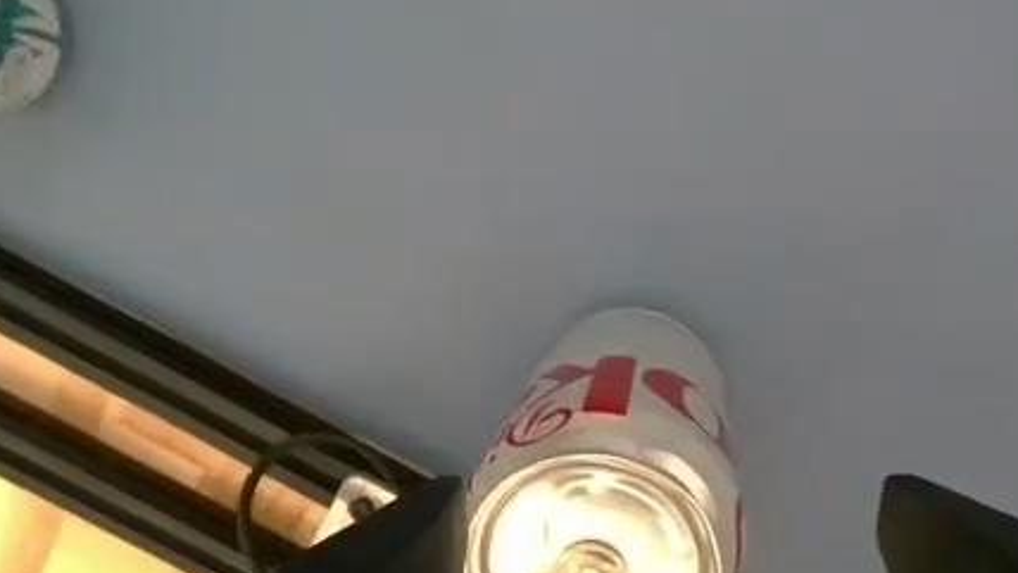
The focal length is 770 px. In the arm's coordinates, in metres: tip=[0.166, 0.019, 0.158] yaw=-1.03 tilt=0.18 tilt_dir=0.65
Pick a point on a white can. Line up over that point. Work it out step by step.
White can: at (602, 495)
Going straight down, the gripper lands at: (660, 443)
Offset right in the image: about -0.011 m
Offset up in the image: about -0.009 m
Image right, in the arm's axes = (cos(yaw), sin(yaw)) = (cos(-1.03), sin(-1.03)) = (0.515, -0.857)
Image up, in the arm's axes = (-sin(yaw), cos(yaw)) = (0.857, 0.515)
Move = offset right * image right + offset up * image up = -0.011 * (0.515, -0.857) + (-0.009) * (0.857, 0.515) = (-0.013, 0.005) m
Target = tip + move = (0.166, 0.019) + (-0.013, 0.005) = (0.153, 0.024) m
Distance to move = sqrt((-0.013)^2 + 0.005^2) = 0.014 m
Lined up to begin with (within 0.02 m)? 0.014 < 0.02, so yes
